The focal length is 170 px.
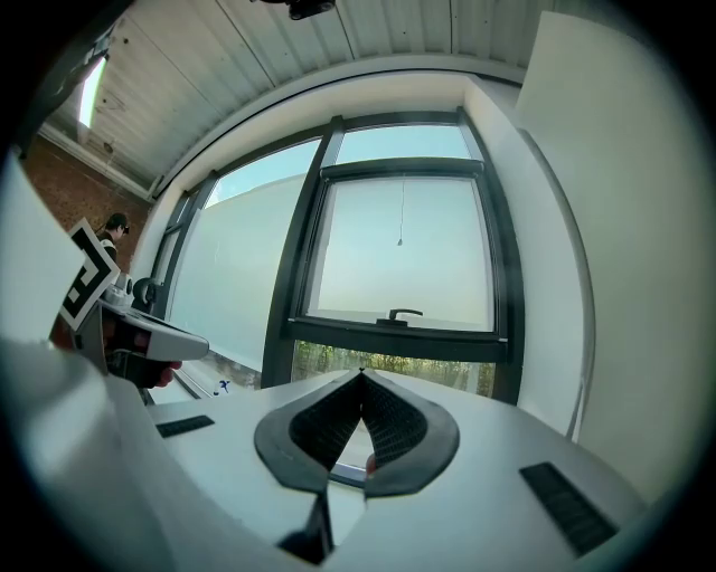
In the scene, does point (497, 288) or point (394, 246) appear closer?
point (497, 288)

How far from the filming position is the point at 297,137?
1124mm

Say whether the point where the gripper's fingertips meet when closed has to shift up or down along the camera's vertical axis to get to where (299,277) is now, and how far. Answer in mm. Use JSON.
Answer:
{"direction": "up", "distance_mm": 96}

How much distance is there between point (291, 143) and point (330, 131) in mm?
466

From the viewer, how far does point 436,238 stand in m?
0.686

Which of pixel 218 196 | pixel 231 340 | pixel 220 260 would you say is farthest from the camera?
pixel 218 196

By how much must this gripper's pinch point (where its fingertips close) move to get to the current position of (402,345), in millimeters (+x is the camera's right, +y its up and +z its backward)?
(151, -150, -452)

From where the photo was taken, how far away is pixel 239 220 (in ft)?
3.403

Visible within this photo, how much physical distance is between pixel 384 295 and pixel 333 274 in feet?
0.814

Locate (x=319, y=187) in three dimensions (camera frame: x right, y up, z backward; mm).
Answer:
(-219, 537, -809)

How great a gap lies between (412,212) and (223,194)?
1.790m

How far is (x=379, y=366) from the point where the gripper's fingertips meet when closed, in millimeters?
592

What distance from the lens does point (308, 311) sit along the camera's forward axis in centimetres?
74.1

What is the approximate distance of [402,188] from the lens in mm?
789

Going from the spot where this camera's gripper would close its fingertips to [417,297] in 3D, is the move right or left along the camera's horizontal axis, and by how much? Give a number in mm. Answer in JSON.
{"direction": "right", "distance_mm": 234}

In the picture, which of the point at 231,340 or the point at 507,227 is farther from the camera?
the point at 231,340

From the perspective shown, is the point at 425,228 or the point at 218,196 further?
the point at 218,196

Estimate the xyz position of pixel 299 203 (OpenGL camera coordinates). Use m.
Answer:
(-0.308, 0.421, -0.770)

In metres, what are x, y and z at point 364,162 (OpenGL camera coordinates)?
(0.019, 0.657, -0.766)

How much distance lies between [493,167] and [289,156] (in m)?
1.416

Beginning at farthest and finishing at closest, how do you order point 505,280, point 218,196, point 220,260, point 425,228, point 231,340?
point 218,196, point 220,260, point 231,340, point 425,228, point 505,280

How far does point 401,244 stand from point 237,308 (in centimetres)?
96.4

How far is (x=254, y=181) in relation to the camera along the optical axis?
1151 mm

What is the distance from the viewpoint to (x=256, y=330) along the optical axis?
0.791 m

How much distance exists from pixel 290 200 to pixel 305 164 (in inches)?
13.93

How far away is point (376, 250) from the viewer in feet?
2.415

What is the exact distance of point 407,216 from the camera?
74.3 cm
